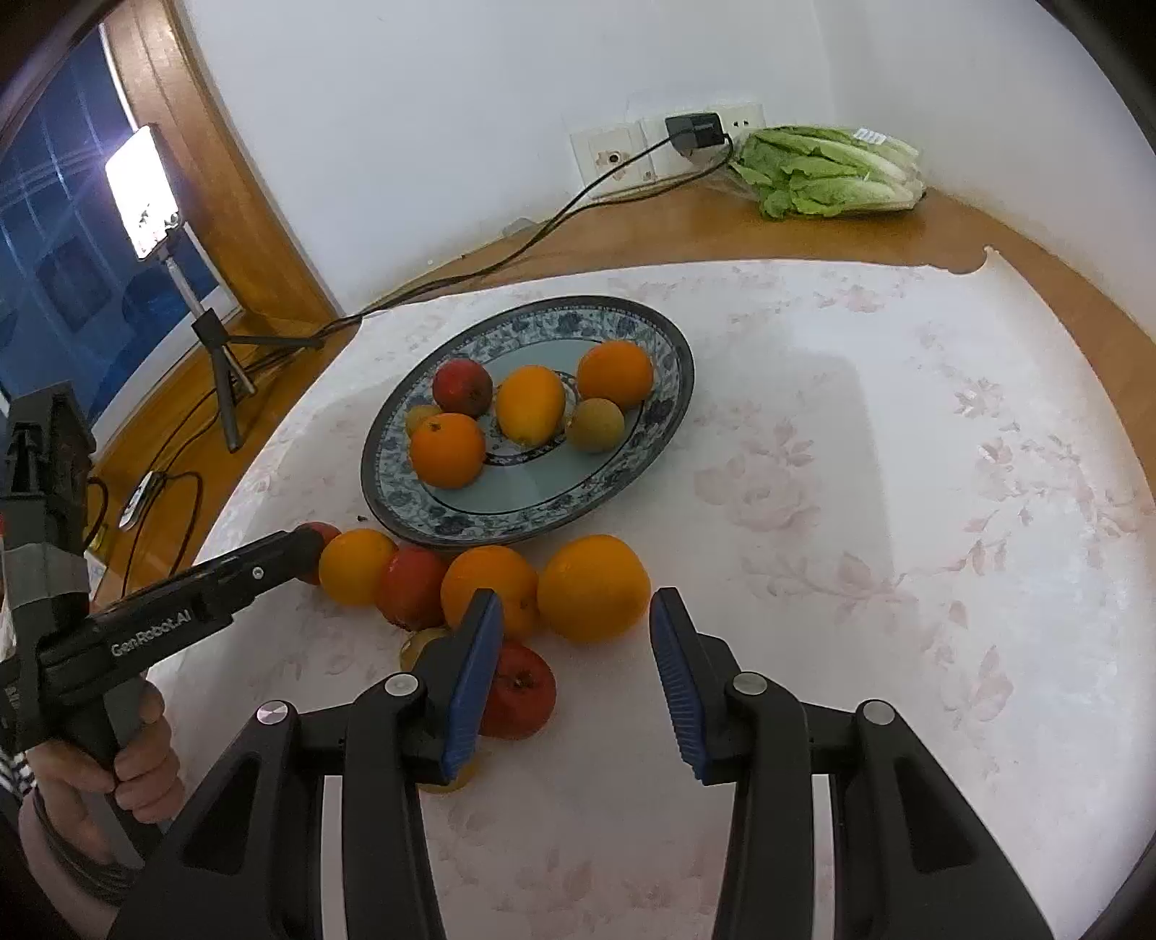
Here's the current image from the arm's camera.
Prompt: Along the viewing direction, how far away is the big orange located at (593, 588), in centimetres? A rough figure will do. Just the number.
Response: 13

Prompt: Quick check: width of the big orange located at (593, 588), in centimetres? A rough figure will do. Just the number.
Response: 4

